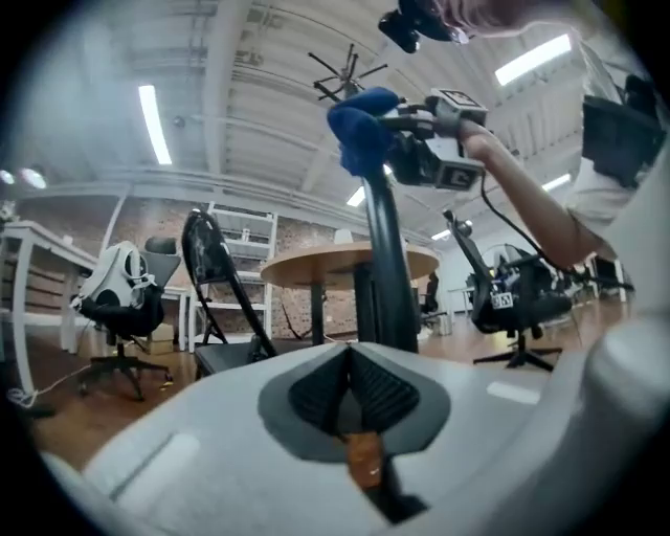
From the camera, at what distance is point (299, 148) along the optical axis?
2.04m

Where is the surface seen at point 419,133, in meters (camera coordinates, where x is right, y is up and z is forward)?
(0.112, 0.190, 0.173)

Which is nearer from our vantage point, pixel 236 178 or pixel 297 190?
pixel 236 178

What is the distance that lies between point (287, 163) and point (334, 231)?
1588 mm

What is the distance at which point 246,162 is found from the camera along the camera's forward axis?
2.10 meters

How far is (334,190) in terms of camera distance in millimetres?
3002

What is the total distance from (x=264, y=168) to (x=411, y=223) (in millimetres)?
3975

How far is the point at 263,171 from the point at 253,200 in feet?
1.81

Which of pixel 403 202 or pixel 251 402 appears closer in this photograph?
pixel 251 402

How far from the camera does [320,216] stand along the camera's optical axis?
3204mm

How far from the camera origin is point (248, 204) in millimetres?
2615

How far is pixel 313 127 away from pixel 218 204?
86.10 inches

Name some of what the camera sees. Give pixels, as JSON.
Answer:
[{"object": "cloth", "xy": [359, 126]}, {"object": "pole", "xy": [383, 261]}]

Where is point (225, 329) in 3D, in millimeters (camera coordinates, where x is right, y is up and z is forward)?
(-1701, -940, 1932)

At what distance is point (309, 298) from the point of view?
2608 mm

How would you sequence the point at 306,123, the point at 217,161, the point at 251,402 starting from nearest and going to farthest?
the point at 251,402, the point at 306,123, the point at 217,161

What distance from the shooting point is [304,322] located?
8.065 feet

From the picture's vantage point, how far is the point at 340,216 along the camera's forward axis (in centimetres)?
321.6
